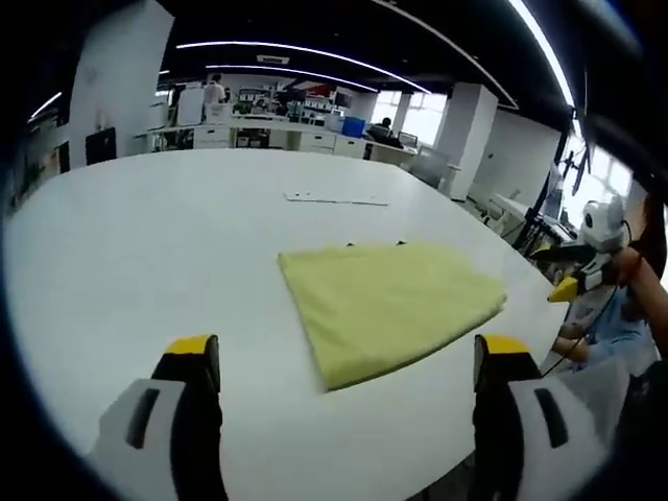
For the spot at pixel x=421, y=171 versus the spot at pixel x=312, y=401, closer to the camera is the spot at pixel x=312, y=401.
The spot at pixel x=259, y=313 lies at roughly 0.233 m from the camera.
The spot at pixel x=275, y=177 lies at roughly 0.623 m from the camera.
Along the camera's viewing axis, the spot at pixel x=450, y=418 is 0.160 m out.
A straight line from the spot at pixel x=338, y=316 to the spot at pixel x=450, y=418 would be 0.180 m long.
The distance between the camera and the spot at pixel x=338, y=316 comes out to 0.252 m.
